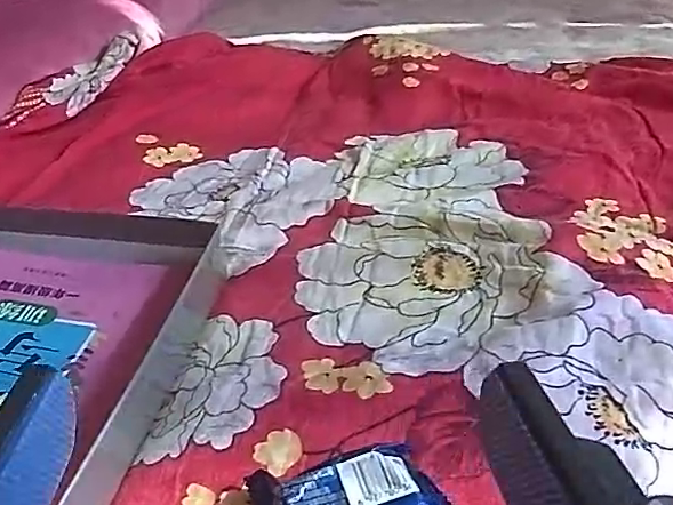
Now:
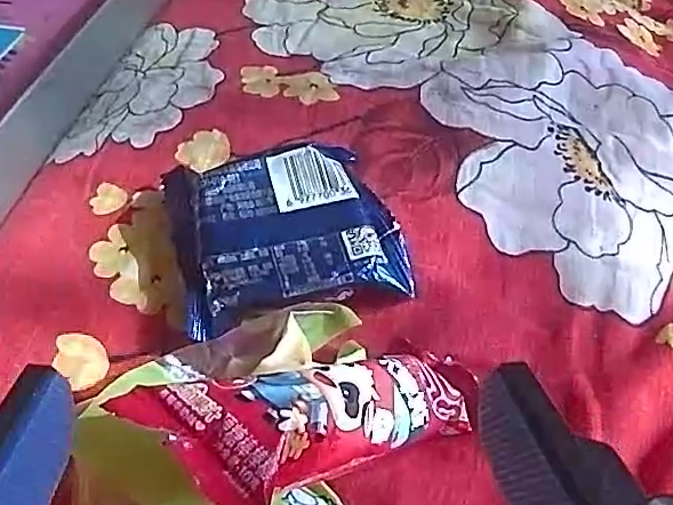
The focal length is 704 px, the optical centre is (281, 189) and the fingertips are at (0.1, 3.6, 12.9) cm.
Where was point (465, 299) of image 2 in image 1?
out of view
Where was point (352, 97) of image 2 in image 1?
[404, 386]
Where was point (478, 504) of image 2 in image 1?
out of view
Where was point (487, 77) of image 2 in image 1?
[521, 349]
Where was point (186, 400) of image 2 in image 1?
out of view
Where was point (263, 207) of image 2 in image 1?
out of view
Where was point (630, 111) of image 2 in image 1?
[651, 359]
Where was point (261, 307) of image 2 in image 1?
out of view
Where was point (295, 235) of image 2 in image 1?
out of view
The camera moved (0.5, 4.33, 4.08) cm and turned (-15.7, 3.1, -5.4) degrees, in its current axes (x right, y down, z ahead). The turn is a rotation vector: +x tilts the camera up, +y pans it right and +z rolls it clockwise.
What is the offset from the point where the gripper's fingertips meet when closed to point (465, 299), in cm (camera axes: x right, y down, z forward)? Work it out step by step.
In image 1: out of view, so can't triangulate
Depth ≈ 21.8 cm
Right of the camera ≈ 5.9 cm
Down from the camera ≈ 3.5 cm
Offset = (right, down, depth) − fingertips = (5.9, 3.5, 21.8) − (0.1, 3.6, 12.9) = (5.8, -0.1, 8.9) cm
Between the fingers? no
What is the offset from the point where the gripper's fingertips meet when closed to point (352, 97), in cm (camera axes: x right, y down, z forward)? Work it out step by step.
In image 1: (404, 386)
Lens distortion: too large to triangulate
Depth ≈ 27.8 cm
Right of the camera = (x − centre x) × depth ÷ focal length = (352 − 281) × 27.8 ÷ 704 = 2.8 cm
Down from the camera = (y − centre y) × depth ÷ focal length = (97 − 189) × 27.8 ÷ 704 = -3.6 cm
Offset = (right, down, depth) − fingertips = (2.8, -3.6, 27.8) − (0.1, 3.6, 12.9) = (2.7, -7.2, 14.9) cm
Between the fingers? no
